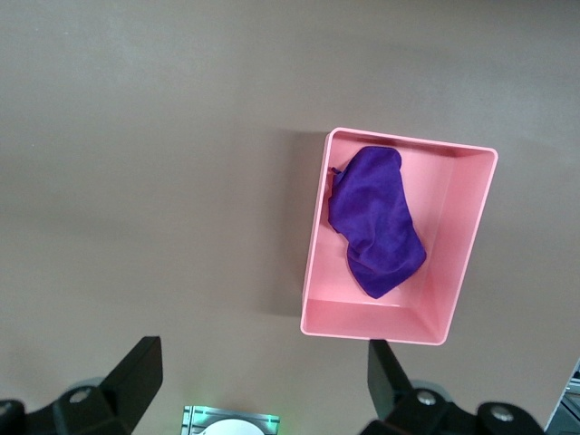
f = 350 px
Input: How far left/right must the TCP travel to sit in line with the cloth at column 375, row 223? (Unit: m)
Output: right: 0.153m
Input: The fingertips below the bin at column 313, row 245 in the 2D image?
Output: yes
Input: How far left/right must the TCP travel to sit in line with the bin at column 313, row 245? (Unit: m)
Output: right: 0.046m
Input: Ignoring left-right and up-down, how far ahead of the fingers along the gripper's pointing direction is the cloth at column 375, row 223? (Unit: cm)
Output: 42.1cm
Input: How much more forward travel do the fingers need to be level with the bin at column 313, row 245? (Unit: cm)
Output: 37.0cm
